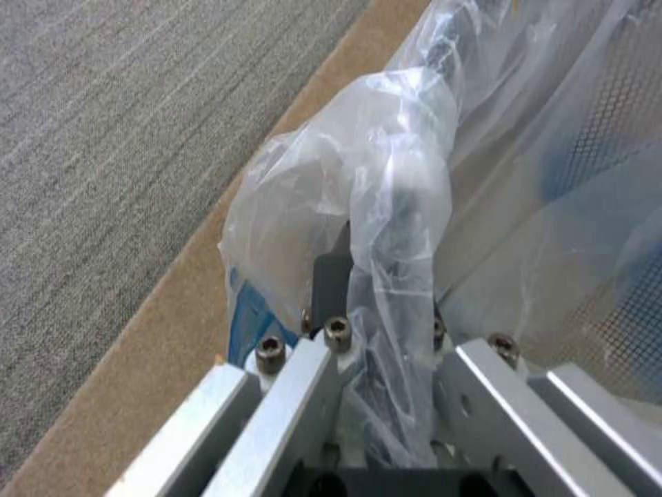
Query: If I'm looking through this camera, how far away is point (289, 45)? No need to be exact. Write numbers in words.
Result: sixty-eight centimetres
Query: In this picture, how far from the camera is point (261, 372)? No need to be exact. Write numbers in words.
Result: ten centimetres
Query: does point (88, 326) exceed 68 centimetres in distance from the camera
Return a boolean.
Result: false
